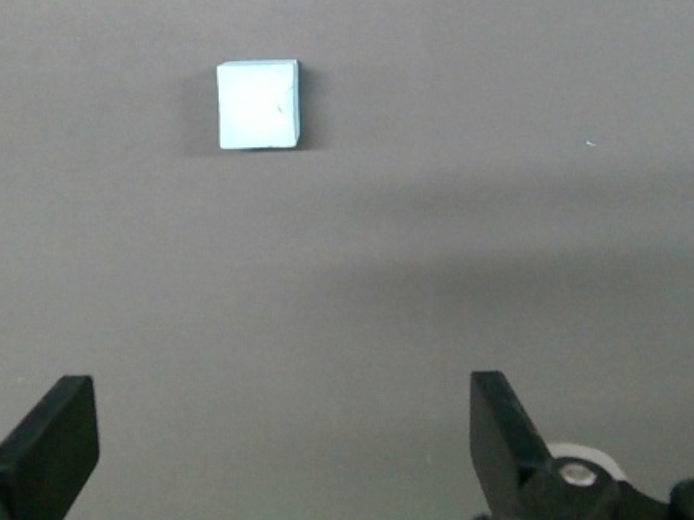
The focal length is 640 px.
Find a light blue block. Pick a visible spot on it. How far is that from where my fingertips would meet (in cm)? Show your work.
Where the fingertips would meet: at (286, 415), depth ≈ 16.4 cm
Light blue block: at (257, 90), depth ≈ 49.9 cm
Ahead = object depth - fingertip depth = 49.9 - 16.4 = 33.5 cm
Right of the fingertips ≈ -4.3 cm
Down from the fingertips ≈ -12.6 cm
Distance = sqrt(ahead^2 + right^2 + down^2) = sqrt(33.5^2 + (-4.3)^2 + (-12.6)^2) = 36.0 cm
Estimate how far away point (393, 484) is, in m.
0.59
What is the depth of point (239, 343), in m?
0.57
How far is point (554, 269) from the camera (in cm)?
55.3
